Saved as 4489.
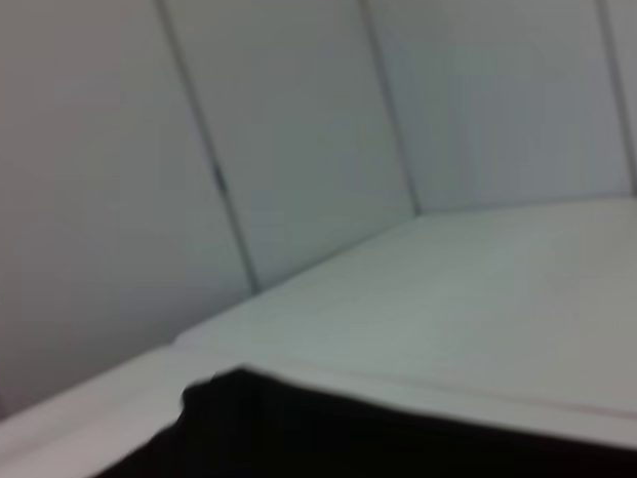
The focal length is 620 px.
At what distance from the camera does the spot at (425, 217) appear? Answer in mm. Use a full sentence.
From the look of it, the spot at (425, 217) is 1173 mm from the camera.
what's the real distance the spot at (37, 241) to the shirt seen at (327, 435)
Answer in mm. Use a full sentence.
The segment joining the spot at (37, 241) and the shirt seen at (327, 435) has a length of 504 mm.
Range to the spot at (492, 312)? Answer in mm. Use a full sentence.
The range from the camera to the spot at (492, 312) is 631 mm.
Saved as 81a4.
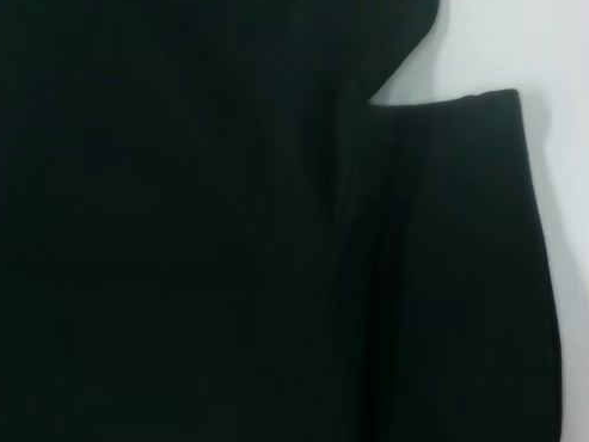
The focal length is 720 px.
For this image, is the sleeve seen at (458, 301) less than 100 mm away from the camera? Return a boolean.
False
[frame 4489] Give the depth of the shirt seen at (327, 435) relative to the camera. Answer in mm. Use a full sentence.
The depth of the shirt seen at (327, 435) is 469 mm.
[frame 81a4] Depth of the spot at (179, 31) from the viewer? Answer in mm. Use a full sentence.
From the lens, the spot at (179, 31) is about 265 mm away.
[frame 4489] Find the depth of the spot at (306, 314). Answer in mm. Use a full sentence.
The spot at (306, 314) lies at roughly 791 mm from the camera.
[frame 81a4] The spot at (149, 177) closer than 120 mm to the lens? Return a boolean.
False
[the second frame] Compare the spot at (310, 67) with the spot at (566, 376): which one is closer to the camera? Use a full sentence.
Between the spot at (310, 67) and the spot at (566, 376), the one that comes first in depth is the spot at (566, 376).
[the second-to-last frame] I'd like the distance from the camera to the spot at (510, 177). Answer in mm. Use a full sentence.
In camera coordinates, the spot at (510, 177) has a depth of 1035 mm.
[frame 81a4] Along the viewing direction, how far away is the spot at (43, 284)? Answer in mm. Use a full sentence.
The camera sees the spot at (43, 284) at a depth of 256 mm.
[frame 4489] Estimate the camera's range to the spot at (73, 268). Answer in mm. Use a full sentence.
The depth of the spot at (73, 268) is 816 mm.
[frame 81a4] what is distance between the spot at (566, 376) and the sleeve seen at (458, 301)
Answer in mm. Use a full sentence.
A straight line from the spot at (566, 376) to the sleeve seen at (458, 301) would be 35 mm long.
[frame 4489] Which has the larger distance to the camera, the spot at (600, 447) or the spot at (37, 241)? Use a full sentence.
Of the spot at (600, 447) and the spot at (37, 241), the one sitting further away is the spot at (37, 241).
